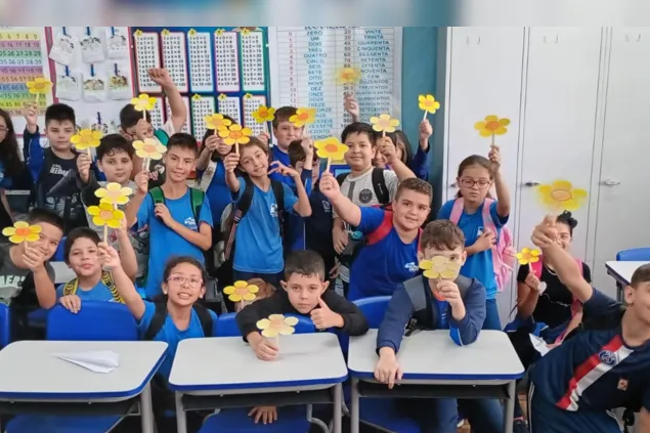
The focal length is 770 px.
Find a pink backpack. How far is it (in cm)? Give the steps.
Position in the image: (501, 244)
Edge pixels: (462, 198), (512, 277)
Apparent size = sqrt((512 - 462)^2 + (277 - 198)^2) = 93 px
True size: about 35.1 cm
Distance = focal length * true size / apparent size = 770 * 35.1 / 93 = 290.6 cm
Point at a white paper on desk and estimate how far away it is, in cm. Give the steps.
Position in the image: (92, 360)
Edge pixels: (52, 354), (118, 362)
Apparent size = sqrt((118 - 52)^2 + (362 - 354)^2) = 66 px
True size: about 23.5 cm
Distance = focal length * true size / apparent size = 770 * 23.5 / 66 = 274.2 cm
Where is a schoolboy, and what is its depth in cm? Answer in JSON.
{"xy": [605, 372], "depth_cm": 266.6}
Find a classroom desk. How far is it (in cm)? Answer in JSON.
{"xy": [66, 388], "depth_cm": 258.9}
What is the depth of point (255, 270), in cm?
306.8
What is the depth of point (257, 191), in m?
3.123
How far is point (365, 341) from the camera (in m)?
2.925
